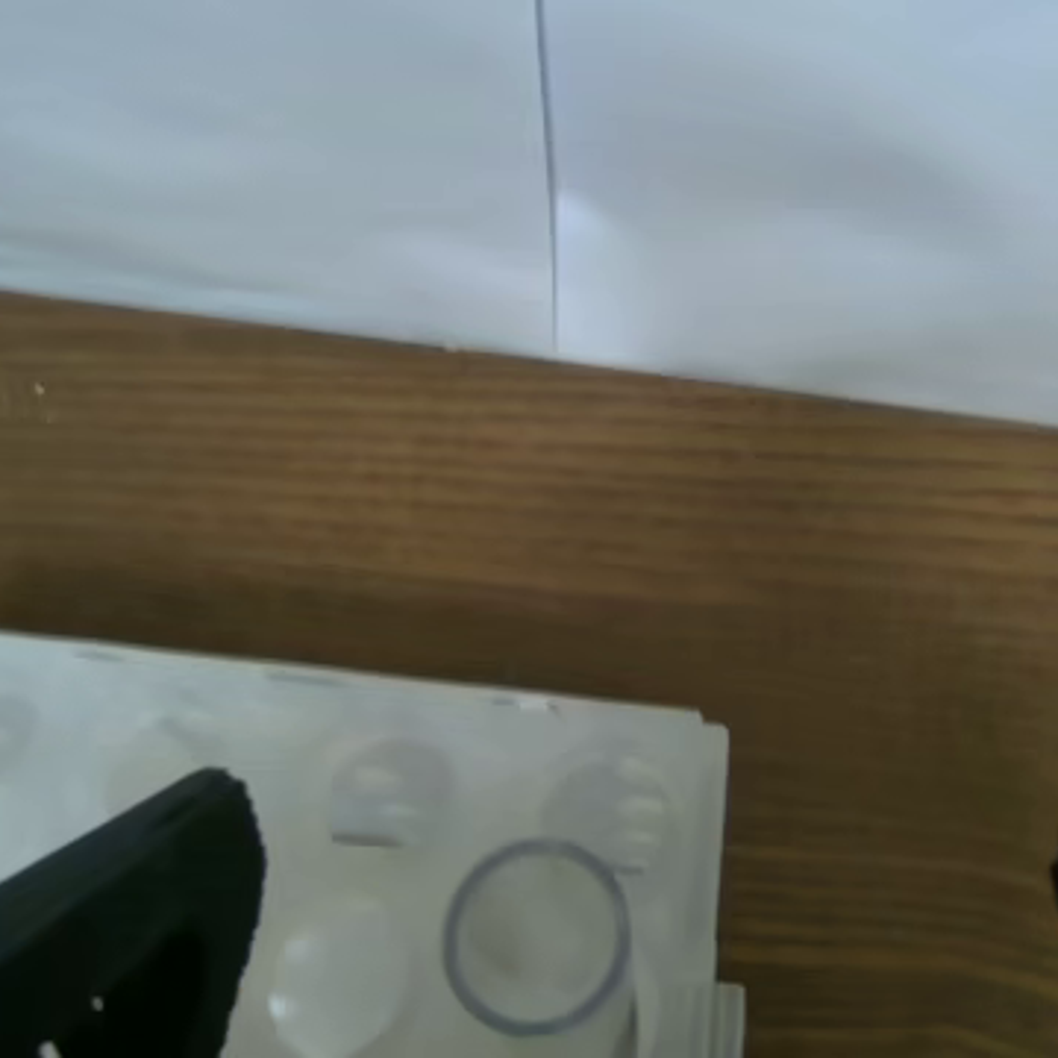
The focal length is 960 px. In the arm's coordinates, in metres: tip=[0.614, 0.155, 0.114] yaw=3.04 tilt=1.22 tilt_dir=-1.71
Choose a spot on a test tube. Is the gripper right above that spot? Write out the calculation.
Test tube: pixel (536, 938)
Going straight down, the gripper lands at: (654, 908)
Error right in the picture: about -0.015 m
Error up in the picture: about -0.005 m
Picture right, in the arm's axes = (cos(yaw), sin(yaw)) = (cos(3.04), sin(3.04)) = (-0.995, 0.101)
Picture up, in the arm's axes = (-sin(yaw), cos(yaw)) = (-0.101, -0.995)
Move = error right * picture right + error up * picture up = -0.015 * (-0.995, 0.101) + (-0.005) * (-0.101, -0.995) = (0.015, 0.003) m
Goal = tip + move = (0.614, 0.155) + (0.015, 0.003) = (0.629, 0.158) m
Length of the move = sqrt(0.015^2 + 0.003^2) = 0.015 m
Lined up (within 0.02 m)? 0.015 < 0.02, so yes
